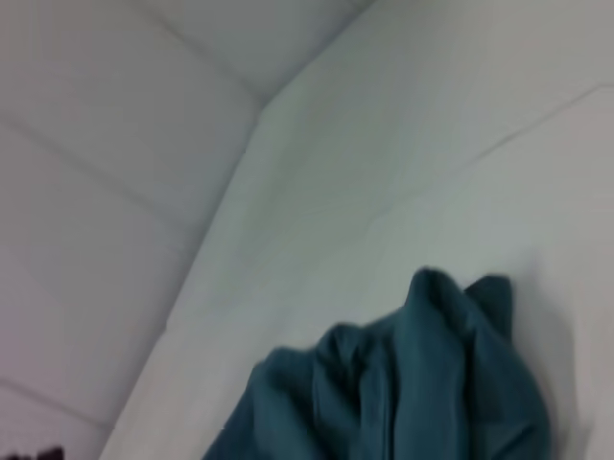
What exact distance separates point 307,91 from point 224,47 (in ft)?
0.731

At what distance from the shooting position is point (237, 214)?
100.9cm

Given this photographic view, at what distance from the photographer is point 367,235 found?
0.557 m

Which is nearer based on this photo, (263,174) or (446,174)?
(446,174)

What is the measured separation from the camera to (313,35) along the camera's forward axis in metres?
1.126

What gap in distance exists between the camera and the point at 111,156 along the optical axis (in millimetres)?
1055

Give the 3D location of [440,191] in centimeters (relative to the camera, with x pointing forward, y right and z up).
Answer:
(49.3, 10.9, 3.5)

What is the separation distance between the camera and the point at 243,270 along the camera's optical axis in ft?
2.657

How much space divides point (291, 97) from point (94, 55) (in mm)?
379

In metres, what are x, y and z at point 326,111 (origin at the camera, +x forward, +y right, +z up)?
(0.920, 0.022, 0.192)

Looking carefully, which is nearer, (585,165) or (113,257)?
(585,165)

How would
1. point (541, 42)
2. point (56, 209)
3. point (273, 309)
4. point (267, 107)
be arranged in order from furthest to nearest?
1. point (267, 107)
2. point (56, 209)
3. point (273, 309)
4. point (541, 42)

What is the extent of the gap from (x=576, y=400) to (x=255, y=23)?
1006 millimetres

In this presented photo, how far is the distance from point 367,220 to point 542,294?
25.6cm

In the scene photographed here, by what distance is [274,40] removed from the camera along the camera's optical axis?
3.780ft

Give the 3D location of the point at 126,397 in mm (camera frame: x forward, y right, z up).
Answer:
(954, -304, -268)

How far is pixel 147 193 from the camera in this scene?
1075 mm

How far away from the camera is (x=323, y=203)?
0.701 m

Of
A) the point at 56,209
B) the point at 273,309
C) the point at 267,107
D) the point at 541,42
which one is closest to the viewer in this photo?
the point at 541,42

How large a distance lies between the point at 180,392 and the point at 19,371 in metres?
0.301

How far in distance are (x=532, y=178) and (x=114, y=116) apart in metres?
0.871

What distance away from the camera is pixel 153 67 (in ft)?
3.793

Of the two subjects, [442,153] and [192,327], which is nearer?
[442,153]
